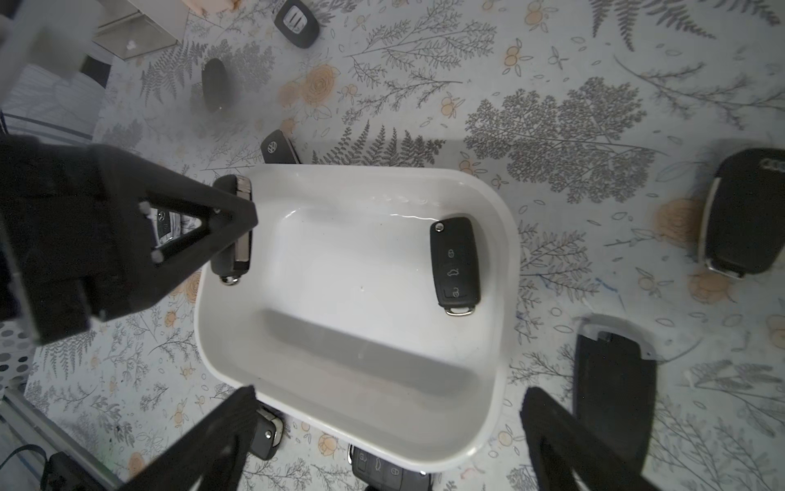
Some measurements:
<question>If a robot asked for the item further right, in the camera's view, chose wrongly, which did it take, the plain black key fob at pixel <295, 21> or the black car key at pixel <454, 248>?</question>
<answer>the plain black key fob</answer>
<question>Relative to the plain black key fob at pixel <295, 21>, is a rightward gripper move in the camera view a move away from or toward it?</question>
<answer>away from</answer>
<question>Suppose a leash fixed at the camera lets a toy go as far as the plain black key fob at pixel <295, 21> at most. Could the toy get to the black car key at pixel <454, 248>?</question>
<answer>yes</answer>
